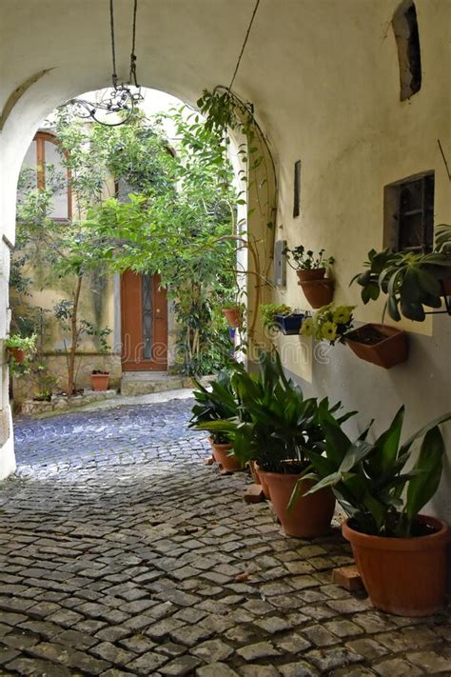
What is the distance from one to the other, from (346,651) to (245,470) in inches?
110

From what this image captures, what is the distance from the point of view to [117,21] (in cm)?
493

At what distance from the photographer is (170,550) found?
345 cm

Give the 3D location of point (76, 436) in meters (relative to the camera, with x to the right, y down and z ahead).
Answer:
(-1.87, 1.23, 8.21)

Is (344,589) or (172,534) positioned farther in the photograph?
(172,534)

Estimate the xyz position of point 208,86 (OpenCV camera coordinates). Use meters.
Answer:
(-0.15, -2.32, 6.02)

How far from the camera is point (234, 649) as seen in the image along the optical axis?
94.0 inches

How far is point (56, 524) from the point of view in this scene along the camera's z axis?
13.6 ft

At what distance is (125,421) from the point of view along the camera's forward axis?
29.4 ft

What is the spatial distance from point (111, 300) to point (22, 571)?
28.3ft

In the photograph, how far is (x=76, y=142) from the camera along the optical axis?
11109mm

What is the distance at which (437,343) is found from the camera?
2.80 meters

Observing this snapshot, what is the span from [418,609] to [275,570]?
726mm

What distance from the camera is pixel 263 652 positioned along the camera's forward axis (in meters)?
2.36

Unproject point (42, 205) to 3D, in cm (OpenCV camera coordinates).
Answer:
(-310, -225, 1108)

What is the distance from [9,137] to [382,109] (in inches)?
148

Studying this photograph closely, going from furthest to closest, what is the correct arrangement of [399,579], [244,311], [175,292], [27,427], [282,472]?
[175,292] → [27,427] → [244,311] → [282,472] → [399,579]

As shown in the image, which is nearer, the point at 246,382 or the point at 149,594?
the point at 149,594

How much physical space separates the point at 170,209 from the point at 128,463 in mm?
3308

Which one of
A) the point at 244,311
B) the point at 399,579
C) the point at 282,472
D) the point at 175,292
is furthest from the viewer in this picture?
the point at 175,292

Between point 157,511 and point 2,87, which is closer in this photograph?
point 157,511

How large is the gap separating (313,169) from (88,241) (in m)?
6.49

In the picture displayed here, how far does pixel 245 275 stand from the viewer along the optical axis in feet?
21.6
